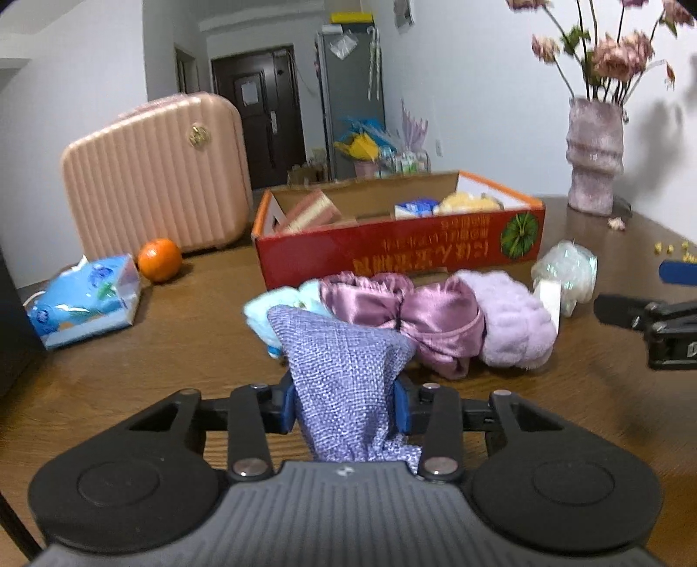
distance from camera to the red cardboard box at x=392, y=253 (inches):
12.4
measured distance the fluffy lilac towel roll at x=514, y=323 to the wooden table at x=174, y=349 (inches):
10.9
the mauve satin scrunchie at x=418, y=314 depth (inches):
7.7
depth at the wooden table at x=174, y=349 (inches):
10.4
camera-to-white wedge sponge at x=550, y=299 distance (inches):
8.9
